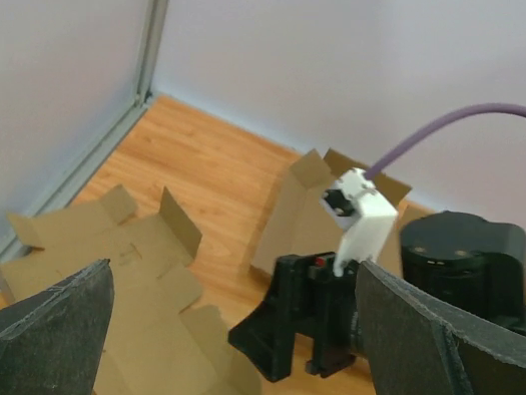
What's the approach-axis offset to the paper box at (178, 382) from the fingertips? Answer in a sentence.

Measured along the approach axis, the fingertips are short of the paper box at (178, 382) by 83 mm.

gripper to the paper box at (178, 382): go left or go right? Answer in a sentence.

With the gripper as reference, the paper box at (178, 382) sits to the left.

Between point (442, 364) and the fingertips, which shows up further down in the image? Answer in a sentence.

Point (442, 364) is further down in the image.

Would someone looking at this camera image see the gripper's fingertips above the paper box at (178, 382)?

Yes.

